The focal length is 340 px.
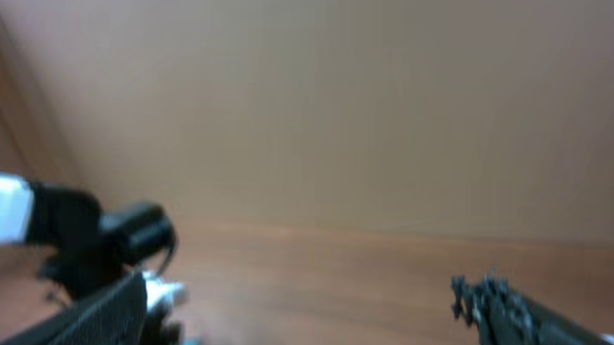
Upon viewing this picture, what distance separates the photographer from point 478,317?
0.09m

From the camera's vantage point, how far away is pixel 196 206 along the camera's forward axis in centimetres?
87.1

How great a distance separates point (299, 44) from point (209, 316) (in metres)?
0.48

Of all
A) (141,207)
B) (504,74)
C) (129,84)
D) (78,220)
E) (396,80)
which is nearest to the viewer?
(78,220)

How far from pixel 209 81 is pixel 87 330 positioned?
67.1cm

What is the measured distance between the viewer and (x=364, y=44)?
1.794 feet

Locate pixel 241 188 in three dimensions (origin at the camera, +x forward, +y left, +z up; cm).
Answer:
(78.5, 14.9, -3.7)

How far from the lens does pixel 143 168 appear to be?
0.88 metres

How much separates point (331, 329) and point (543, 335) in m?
0.47

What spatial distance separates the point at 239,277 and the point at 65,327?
61.0 centimetres

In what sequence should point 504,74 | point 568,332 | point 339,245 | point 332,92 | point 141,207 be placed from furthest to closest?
point 339,245 > point 332,92 > point 504,74 > point 141,207 > point 568,332

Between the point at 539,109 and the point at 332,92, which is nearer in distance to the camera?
the point at 539,109

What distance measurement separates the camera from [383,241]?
0.67 meters

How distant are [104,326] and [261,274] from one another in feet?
1.93

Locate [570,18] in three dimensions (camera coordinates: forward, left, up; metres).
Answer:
(0.438, -0.347, 0.203)

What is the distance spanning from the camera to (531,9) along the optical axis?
0.45m

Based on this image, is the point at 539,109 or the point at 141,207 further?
the point at 539,109

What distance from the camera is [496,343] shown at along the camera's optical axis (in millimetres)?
84

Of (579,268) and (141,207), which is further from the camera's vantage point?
(579,268)

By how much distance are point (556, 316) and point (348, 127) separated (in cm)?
56.4

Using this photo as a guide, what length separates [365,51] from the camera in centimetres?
55.0

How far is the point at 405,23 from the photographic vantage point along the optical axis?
51.1 centimetres

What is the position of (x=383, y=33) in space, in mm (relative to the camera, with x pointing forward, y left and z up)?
(528, -120, 218)
